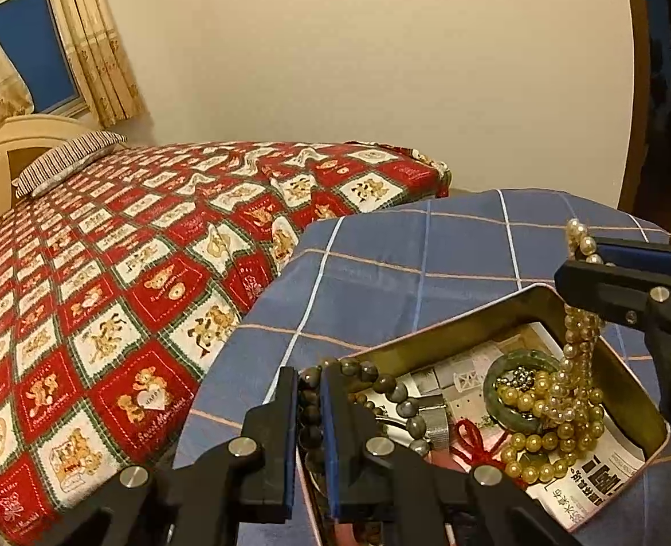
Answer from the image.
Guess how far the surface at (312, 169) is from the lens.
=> The depth is 531 millimeters.
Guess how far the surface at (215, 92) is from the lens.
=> The depth is 1922 millimeters.
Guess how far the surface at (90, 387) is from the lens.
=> The depth is 267 millimeters.
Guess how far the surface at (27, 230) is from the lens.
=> The depth is 809 millimeters.
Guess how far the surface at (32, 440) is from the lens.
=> The depth is 216 millimeters.
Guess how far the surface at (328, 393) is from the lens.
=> The depth is 102 millimeters.
